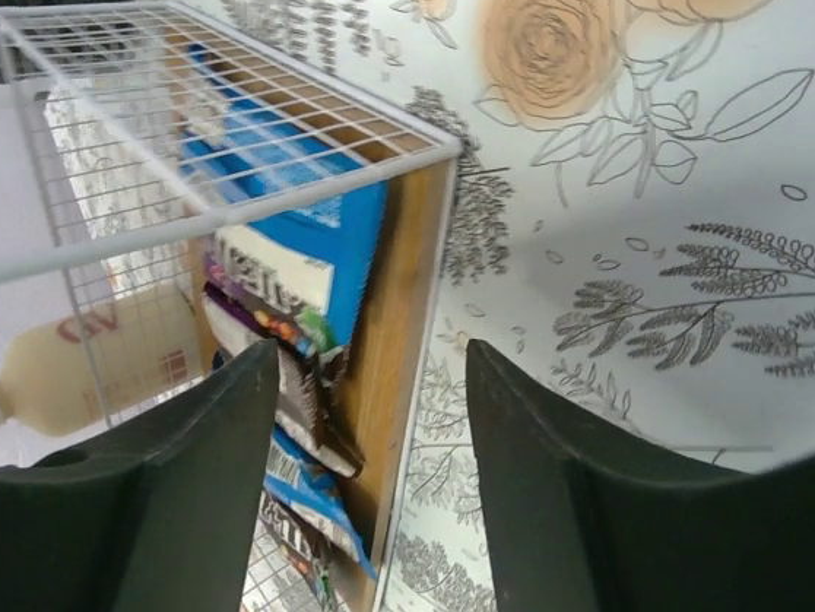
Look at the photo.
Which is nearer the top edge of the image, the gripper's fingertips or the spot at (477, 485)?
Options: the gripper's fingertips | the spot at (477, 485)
the gripper's fingertips
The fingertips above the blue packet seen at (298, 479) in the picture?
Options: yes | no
yes
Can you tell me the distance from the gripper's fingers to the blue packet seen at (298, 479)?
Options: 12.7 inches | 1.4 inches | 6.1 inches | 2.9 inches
6.1 inches
